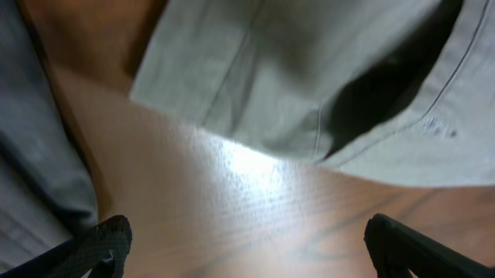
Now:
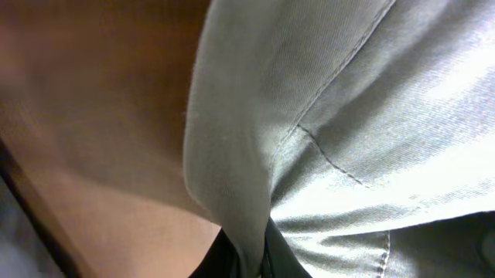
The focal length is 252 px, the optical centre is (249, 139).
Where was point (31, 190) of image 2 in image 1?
[62, 96]
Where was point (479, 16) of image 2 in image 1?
out of view
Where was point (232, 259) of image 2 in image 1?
on the gripper
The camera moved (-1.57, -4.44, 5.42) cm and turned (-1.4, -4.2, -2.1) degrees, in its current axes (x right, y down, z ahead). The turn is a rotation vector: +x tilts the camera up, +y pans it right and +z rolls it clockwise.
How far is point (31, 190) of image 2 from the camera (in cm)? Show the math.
In image 1: (62, 96)
Lens distortion: small
Without the rotation = (62, 96) rotated by (1.4, 4.2, 2.1) degrees = (90, 86)
Shift in y = 86 - 190 = -104 px
Pixels from centre = 86 - 139 = -53 px
Depth = (focal length * move down - pixels from centre * move ahead) / shift = (252 * (-4.44) - (-53) * 5.42) / (-104) = (-1118.88 - (-287.26)) / (-104) = -831.62 / (-104) = 8.0 cm
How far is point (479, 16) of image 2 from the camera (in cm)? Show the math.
In image 1: out of view, so can't triangulate
Depth ≈ 6.5 cm
